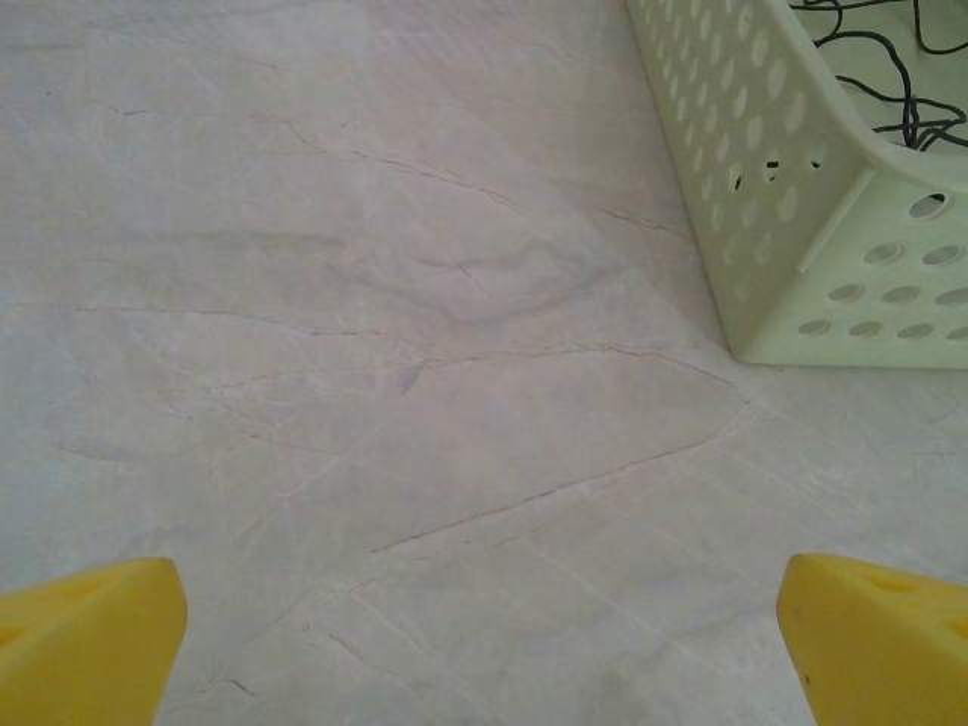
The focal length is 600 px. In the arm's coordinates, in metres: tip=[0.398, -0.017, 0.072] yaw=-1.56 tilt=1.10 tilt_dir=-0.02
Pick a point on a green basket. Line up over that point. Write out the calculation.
Green basket: pixel (832, 227)
Where the gripper would land: (464, 659)
Offset right in the image ≈ 0.079 m
Offset up in the image ≈ 0.076 m
Image right, in the arm's axes = (cos(yaw), sin(yaw)) = (cos(-1.56), sin(-1.56)) = (0.011, -1.000)
Image up, in the arm's axes = (-sin(yaw), cos(yaw)) = (1.000, 0.011)
Move = offset right × image right + offset up × image up = 0.079 × (0.011, -1.000) + 0.076 × (1.000, 0.011) = (0.077, -0.078) m
Goal = tip + move = (0.398, -0.017) + (0.077, -0.078) = (0.475, -0.095) m
Distance to move = √(0.077² + (-0.078)²) = 0.110 m
Lined up already (within 0.02 m)? 0.110 ≥ 0.02, so no
